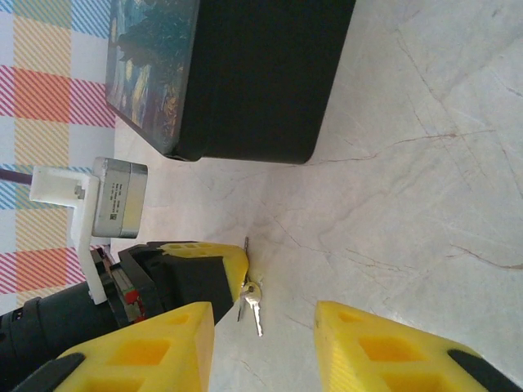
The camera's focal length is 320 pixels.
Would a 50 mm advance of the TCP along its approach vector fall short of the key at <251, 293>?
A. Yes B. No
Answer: A. Yes
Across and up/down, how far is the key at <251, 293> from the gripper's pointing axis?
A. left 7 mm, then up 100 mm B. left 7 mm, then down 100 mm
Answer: B. left 7 mm, then down 100 mm
